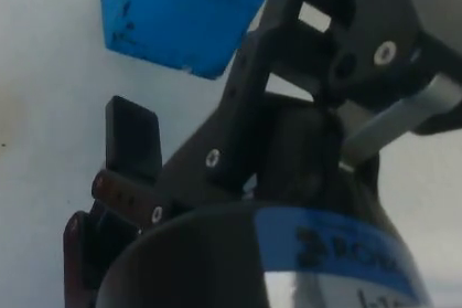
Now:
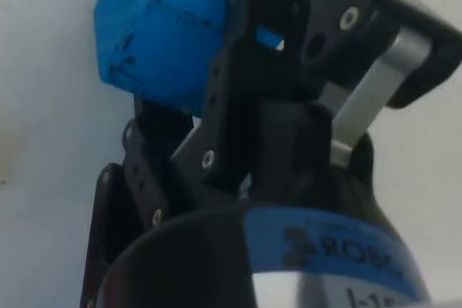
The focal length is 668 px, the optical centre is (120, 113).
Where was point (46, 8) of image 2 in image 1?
out of view
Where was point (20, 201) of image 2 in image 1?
[19, 165]
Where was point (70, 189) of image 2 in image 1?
[68, 154]
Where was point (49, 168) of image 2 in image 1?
[47, 133]
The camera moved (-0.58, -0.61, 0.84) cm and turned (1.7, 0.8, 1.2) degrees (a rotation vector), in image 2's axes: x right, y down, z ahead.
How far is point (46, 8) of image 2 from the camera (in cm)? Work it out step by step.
In image 1: out of view, so can't triangulate
Depth ~ 28.0 cm
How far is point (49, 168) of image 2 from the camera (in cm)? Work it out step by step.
In image 1: (47, 133)
Lens distortion: small
With the camera's turn undone = (47, 133) rotated by (-1.7, -0.8, -1.2) degrees = (38, 155)
Shift in y = 155 - 168 = -13 px
Pixels from centre = 155 - 113 = 42 px
Depth = (focal length * move down - pixels from centre * move ahead) / shift = (668 * (-0.61) - 42 * 0.84) / (-13) = (-407.48 - 35.28) / (-13) = -442.76 / (-13) = 34.1 cm
